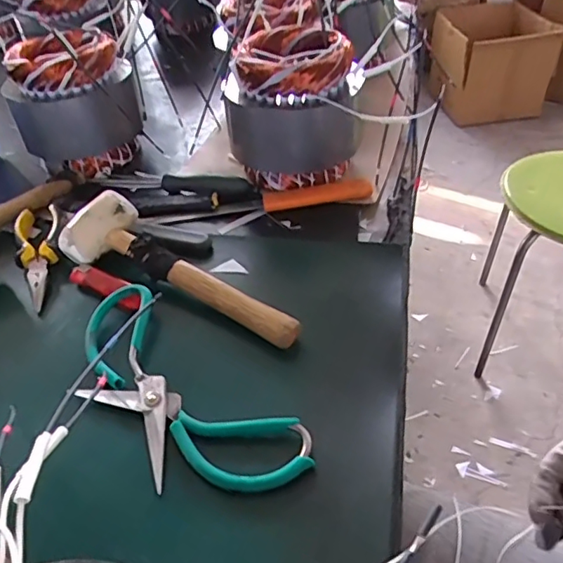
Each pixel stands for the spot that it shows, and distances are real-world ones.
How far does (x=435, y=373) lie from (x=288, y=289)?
100.3cm

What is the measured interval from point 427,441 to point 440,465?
0.196 feet

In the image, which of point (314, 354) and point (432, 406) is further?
point (432, 406)

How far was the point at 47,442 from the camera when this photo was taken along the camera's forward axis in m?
0.259

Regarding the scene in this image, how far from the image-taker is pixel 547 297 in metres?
1.603

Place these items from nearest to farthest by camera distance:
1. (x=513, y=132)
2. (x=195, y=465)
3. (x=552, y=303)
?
(x=195, y=465), (x=552, y=303), (x=513, y=132)

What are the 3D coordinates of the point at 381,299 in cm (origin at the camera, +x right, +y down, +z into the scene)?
(8.7, 1.6, 47.8)

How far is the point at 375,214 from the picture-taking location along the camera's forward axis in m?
0.584

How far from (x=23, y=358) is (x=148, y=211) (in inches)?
8.28

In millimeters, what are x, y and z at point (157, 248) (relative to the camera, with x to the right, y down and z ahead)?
(-116, -31, 511)

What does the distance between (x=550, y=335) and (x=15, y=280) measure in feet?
4.571

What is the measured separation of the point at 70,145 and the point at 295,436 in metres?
0.495

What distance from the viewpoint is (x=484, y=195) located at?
2165mm

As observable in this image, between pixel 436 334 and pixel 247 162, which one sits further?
pixel 436 334

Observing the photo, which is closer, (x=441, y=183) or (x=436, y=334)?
(x=436, y=334)

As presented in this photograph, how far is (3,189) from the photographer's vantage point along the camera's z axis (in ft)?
2.260

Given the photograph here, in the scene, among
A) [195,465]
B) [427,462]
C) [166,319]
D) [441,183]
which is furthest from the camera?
[441,183]

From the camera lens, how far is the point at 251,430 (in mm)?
380

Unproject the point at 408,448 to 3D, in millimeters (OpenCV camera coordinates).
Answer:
(281, 369, 1208)

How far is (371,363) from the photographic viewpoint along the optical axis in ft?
1.429

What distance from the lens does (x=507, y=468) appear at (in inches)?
46.02

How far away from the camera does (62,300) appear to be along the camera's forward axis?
514 millimetres

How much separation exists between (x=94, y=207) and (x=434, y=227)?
61.69 inches
